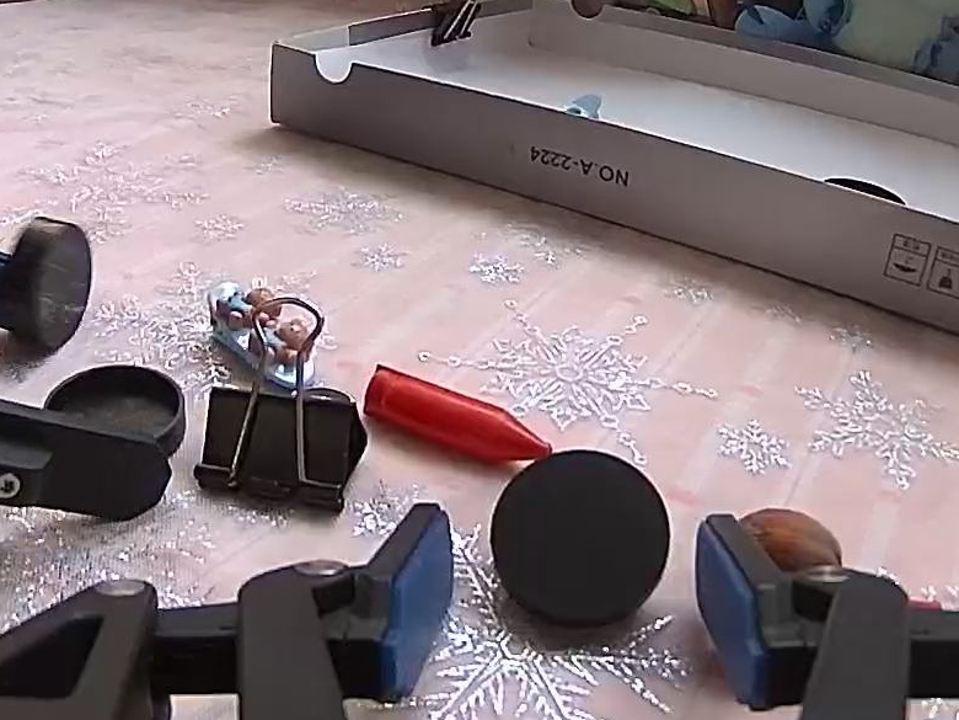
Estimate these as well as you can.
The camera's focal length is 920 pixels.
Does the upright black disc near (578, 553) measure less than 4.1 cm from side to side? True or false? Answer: True
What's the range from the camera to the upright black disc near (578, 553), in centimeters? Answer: About 14.8 cm from the camera.
